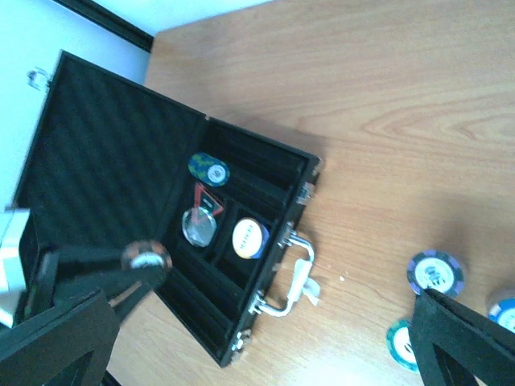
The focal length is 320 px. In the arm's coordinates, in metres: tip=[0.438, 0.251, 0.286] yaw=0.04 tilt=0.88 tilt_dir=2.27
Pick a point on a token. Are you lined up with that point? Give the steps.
Token: at (433, 268)
Where the gripper would land if lowered vertically: (413, 277)
Offset right in the picture ~ 0.014 m
Offset up in the picture ~ 0.007 m
Picture right, in the arm's axes = (cos(yaw), sin(yaw)) = (cos(0.04), sin(0.04)) = (0.999, 0.040)
Picture up, in the arm's axes = (-sin(yaw), cos(yaw)) = (-0.040, 0.999)
Move = offset right * picture right + offset up * picture up = 0.014 * (0.999, 0.040) + 0.007 * (-0.040, 0.999) = (0.014, 0.008) m
Goal = tip + move = (0.438, 0.251) + (0.014, 0.008) = (0.452, 0.259) m
Distance to move = sqrt(0.014**2 + 0.008**2) = 0.016 m
Lined up (within 0.02 m)? 0.016 < 0.02, so yes
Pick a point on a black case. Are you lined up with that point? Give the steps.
Black case: at (106, 181)
Where the gripper would land if lowered vertically: (413, 277)
Offset right in the picture ~ -0.392 m
Offset up in the picture ~ 0.124 m
Picture right, in the arm's axes = (cos(yaw), sin(yaw)) = (cos(0.04), sin(0.04)) = (0.999, 0.040)
Picture up, in the arm's axes = (-sin(yaw), cos(yaw)) = (-0.040, 0.999)
Move = offset right * picture right + offset up * picture up = -0.392 * (0.999, 0.040) + 0.124 * (-0.040, 0.999) = (-0.397, 0.108) m
Goal = tip + move = (0.438, 0.251) + (-0.397, 0.108) = (0.041, 0.359) m
Distance to move = sqrt((-0.397)**2 + 0.108**2) = 0.411 m
Lined up (within 0.02 m)? 0.411 >= 0.02, so no
